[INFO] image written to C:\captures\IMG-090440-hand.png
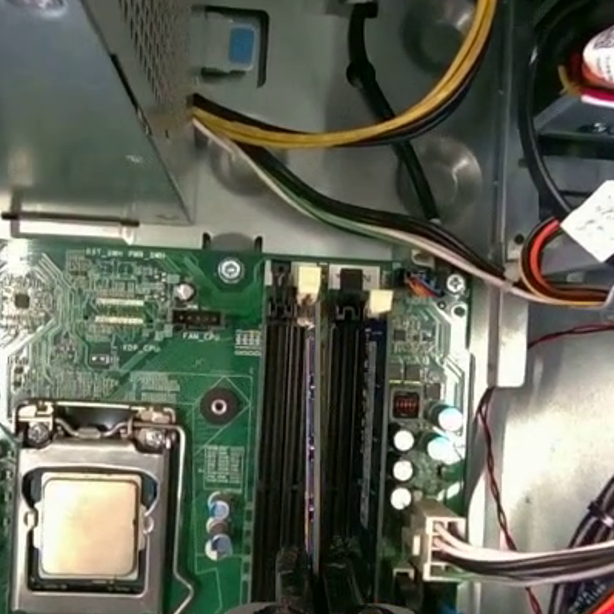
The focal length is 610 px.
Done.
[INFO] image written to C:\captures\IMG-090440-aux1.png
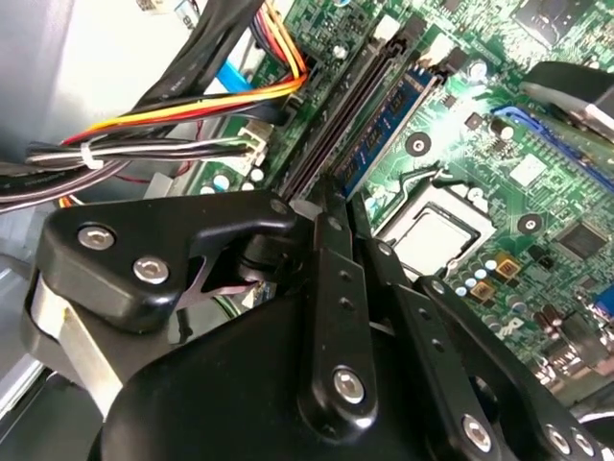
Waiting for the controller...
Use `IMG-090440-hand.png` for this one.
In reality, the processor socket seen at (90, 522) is 0.03 m wide.
